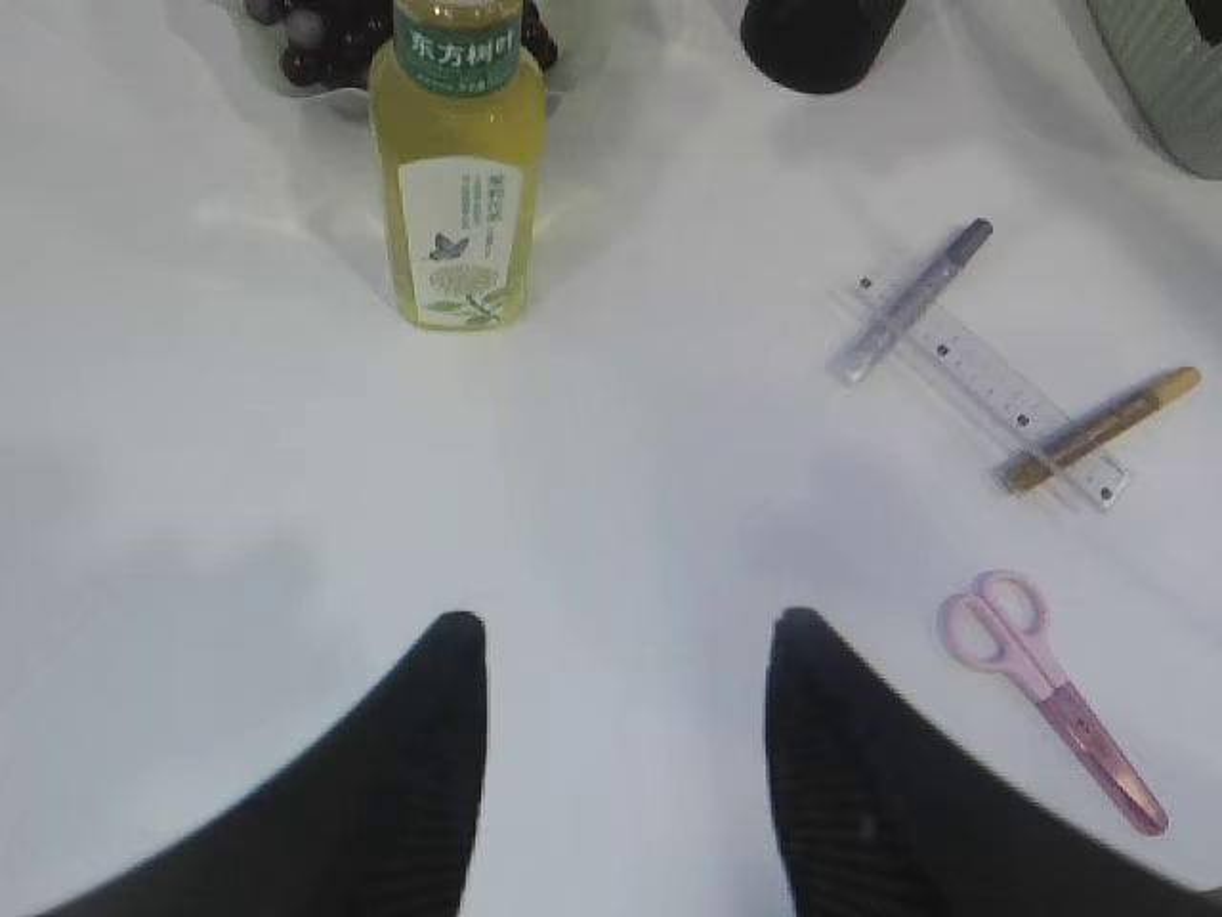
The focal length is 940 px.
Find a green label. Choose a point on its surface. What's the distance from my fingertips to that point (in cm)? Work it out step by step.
Where the fingertips would meet: at (630, 675), depth ≈ 12.0 cm
Green label: at (451, 62), depth ≈ 29.7 cm
Forward = object depth - fingertip depth = 29.7 - 12.0 = 17.7 cm
Right of the fingertips ≈ -5.3 cm
Down from the fingertips ≈ -14.7 cm
Distance = sqrt(forward^2 + right^2 + down^2) = sqrt(17.7^2 + (-5.3)^2 + (-14.7)^2) = 23.6 cm
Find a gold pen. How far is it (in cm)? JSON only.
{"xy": [1100, 428], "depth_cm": 46.0}
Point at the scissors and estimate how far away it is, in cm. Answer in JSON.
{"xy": [1024, 658], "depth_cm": 41.7}
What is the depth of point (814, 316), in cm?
47.2
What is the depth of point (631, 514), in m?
0.416
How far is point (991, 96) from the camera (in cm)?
55.2
